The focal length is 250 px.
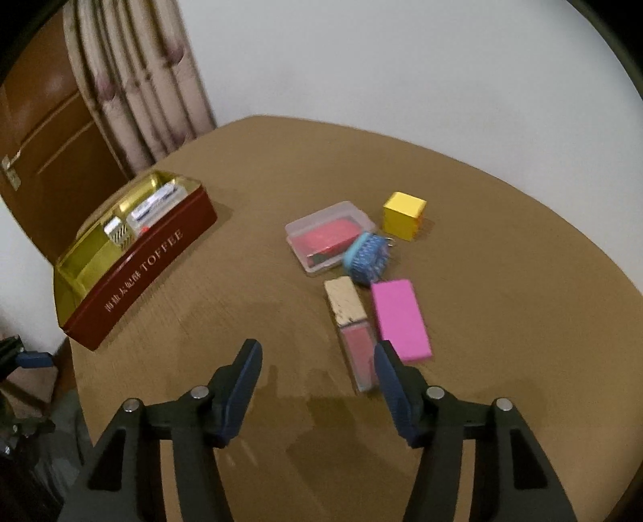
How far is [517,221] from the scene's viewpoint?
242mm

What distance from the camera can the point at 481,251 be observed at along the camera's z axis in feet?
0.73

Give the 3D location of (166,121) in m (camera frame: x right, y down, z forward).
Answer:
(-0.635, -0.629, 0.723)

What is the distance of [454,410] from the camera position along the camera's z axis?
0.06 meters

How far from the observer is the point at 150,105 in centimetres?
61.7

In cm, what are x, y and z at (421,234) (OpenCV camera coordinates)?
(10.2, -4.1, 23.6)

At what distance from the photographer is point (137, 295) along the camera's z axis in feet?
0.71

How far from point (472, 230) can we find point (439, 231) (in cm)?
4.5

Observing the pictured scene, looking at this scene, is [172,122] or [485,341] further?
[172,122]

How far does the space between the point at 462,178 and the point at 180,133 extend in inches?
41.18

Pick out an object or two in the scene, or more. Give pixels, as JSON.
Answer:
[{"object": "red tin", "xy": [141, 269]}, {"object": "pink block", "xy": [400, 319]}, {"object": "blue brush", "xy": [368, 257]}, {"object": "lipstick tube", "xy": [352, 329]}]

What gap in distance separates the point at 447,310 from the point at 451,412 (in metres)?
0.15

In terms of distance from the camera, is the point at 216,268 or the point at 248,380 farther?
the point at 216,268

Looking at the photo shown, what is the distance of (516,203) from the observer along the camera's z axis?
10.11 inches

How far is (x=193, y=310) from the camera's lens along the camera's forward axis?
0.690ft

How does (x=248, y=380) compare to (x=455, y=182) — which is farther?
(x=455, y=182)

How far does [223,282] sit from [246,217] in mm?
80

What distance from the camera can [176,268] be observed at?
234 mm
